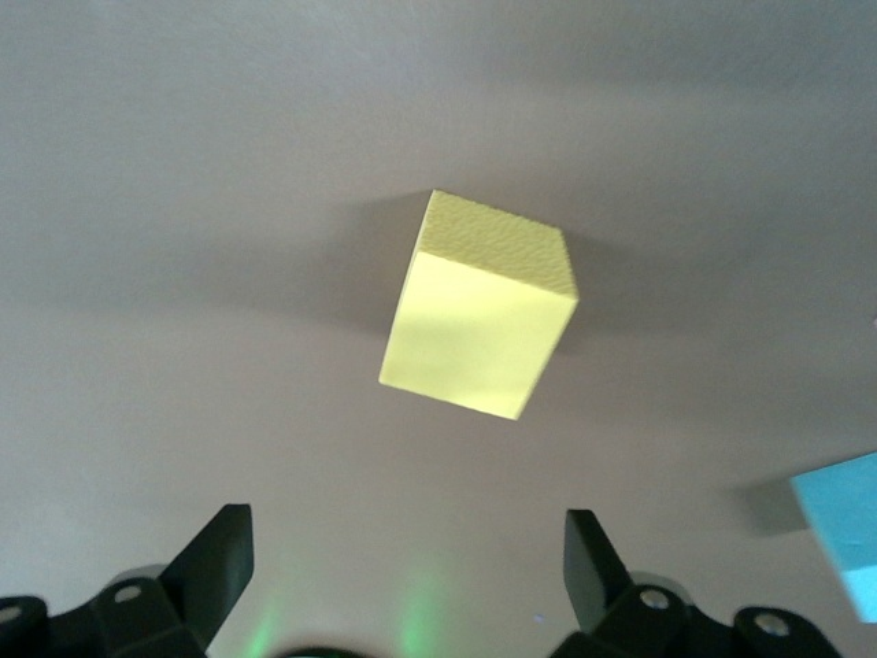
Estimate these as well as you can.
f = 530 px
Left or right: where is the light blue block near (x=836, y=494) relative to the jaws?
right
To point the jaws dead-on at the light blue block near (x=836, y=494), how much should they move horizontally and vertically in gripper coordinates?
right by 234mm, down by 40mm
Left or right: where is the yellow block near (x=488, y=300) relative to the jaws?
right
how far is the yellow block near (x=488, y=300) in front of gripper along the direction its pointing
approximately 35mm
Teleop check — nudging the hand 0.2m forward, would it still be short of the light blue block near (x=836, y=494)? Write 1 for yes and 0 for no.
0
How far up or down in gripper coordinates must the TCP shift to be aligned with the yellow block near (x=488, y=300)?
up by 72mm
